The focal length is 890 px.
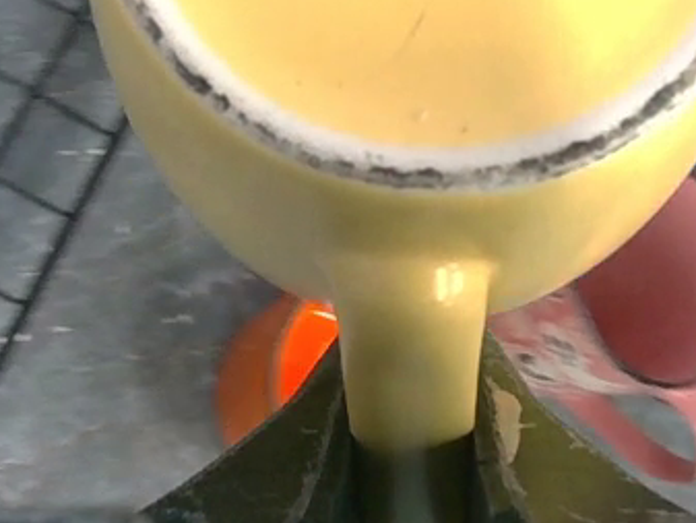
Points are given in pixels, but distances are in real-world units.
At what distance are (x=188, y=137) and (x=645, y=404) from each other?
1.383ft

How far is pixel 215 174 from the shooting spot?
0.093 metres

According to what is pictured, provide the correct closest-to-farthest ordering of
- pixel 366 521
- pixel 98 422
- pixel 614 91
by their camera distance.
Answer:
pixel 614 91 → pixel 366 521 → pixel 98 422

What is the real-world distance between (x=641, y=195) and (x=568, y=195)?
0.013 metres

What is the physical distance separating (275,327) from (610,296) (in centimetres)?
13.2

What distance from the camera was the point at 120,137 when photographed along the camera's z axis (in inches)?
14.57

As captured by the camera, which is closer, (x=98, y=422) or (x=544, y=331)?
(x=544, y=331)

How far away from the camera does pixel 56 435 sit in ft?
1.126

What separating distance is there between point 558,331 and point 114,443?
17.3 centimetres

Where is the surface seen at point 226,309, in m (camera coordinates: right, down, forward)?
(-0.049, 0.019, 0.376)

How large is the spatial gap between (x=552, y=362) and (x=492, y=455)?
24.9 cm

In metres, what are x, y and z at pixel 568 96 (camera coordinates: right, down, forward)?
(0.021, -0.016, 0.084)

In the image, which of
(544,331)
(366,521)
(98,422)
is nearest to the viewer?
(366,521)

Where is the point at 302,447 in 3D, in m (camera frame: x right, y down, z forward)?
(-0.004, 0.019, 0.094)

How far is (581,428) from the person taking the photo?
0.389 meters

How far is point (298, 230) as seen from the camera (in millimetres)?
94

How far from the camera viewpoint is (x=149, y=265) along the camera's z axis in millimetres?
366

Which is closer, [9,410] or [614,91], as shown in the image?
[614,91]

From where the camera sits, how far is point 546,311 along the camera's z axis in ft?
1.038

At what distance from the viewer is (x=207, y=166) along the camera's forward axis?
0.093 metres

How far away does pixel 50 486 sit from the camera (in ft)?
1.114
